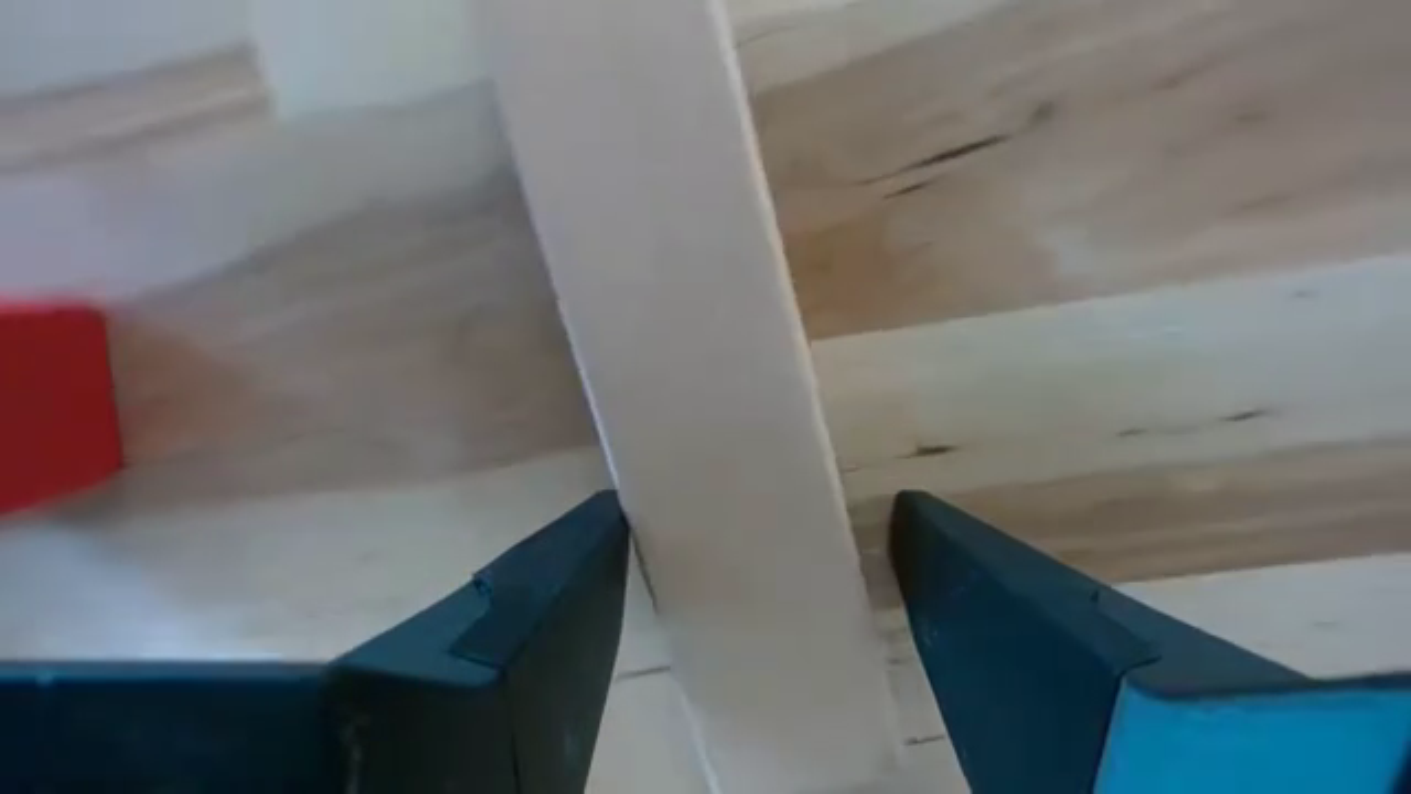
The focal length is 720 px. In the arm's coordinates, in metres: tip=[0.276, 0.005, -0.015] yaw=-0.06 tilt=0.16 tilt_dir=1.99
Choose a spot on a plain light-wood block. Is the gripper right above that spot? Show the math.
Plain light-wood block: pixel (706, 378)
Where the gripper would land: (776, 528)
Offset right in the picture: about -0.010 m
Offset up in the picture: about 0.025 m
Picture right, in the arm's axes = (cos(yaw), sin(yaw)) = (cos(-0.06), sin(-0.06)) = (0.998, -0.060)
Picture up, in the arm's axes = (-sin(yaw), cos(yaw)) = (0.060, 0.998)
Move = offset right * picture right + offset up * picture up = -0.010 * (0.998, -0.060) + 0.025 * (0.060, 0.998) = (-0.008, 0.026) m
Goal = tip + move = (0.276, 0.005) + (-0.008, 0.026) = (0.268, 0.031) m
Length of the move = sqrt((-0.008)^2 + 0.026^2) = 0.027 m
Lined up (within 0.02 m)? 0.027 >= 0.02, so no
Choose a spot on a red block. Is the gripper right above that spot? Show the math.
Red block: pixel (47, 409)
Where the gripper would land: (776, 528)
Offset right in the picture: about -0.110 m
Offset up in the picture: about 0.018 m
Picture right, in the arm's axes = (cos(yaw), sin(yaw)) = (cos(-0.06), sin(-0.06)) = (0.998, -0.060)
Picture up, in the arm's axes = (-sin(yaw), cos(yaw)) = (0.060, 0.998)
Move = offset right * picture right + offset up * picture up = -0.110 * (0.998, -0.060) + 0.018 * (0.060, 0.998) = (-0.109, 0.025) m
Goal = tip + move = (0.276, 0.005) + (-0.109, 0.025) = (0.167, 0.030) m
Length of the move = sqrt((-0.109)^2 + 0.025^2) = 0.112 m
Lined up (within 0.02 m)? 0.112 >= 0.02, so no
